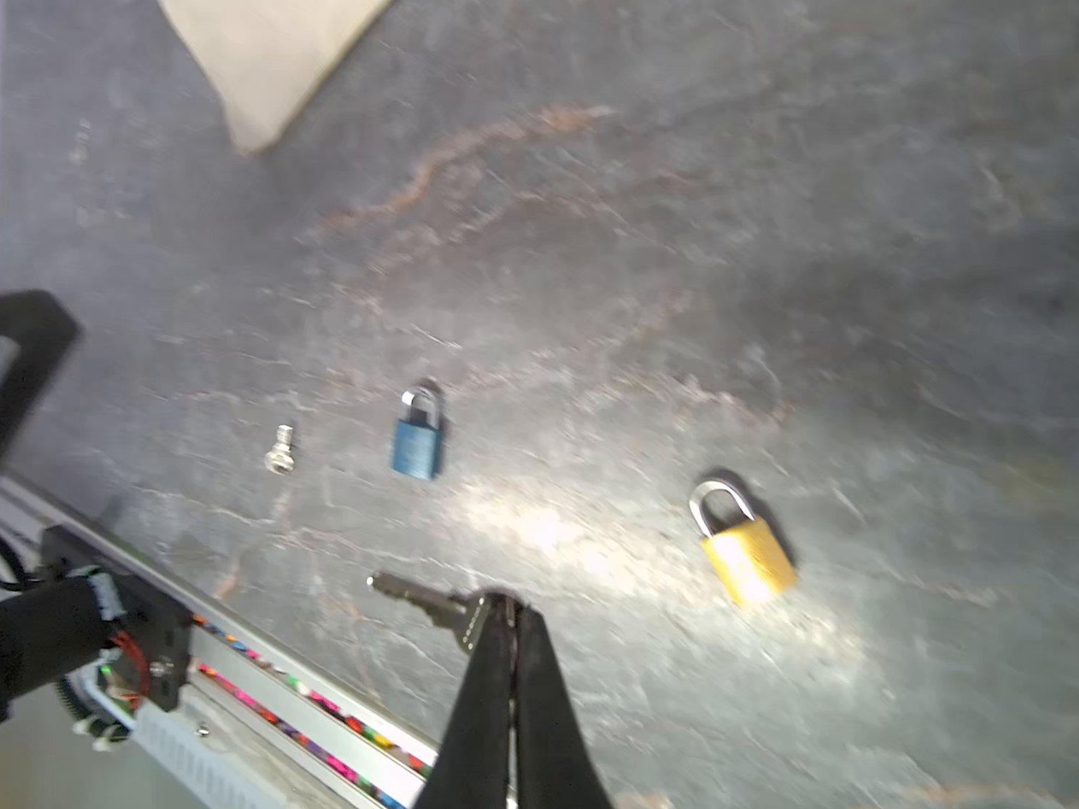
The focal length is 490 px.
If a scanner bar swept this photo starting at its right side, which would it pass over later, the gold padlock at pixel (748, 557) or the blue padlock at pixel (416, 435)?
the blue padlock

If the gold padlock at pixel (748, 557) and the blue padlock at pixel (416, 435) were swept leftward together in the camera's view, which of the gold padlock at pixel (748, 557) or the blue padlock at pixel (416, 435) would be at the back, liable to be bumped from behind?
the gold padlock

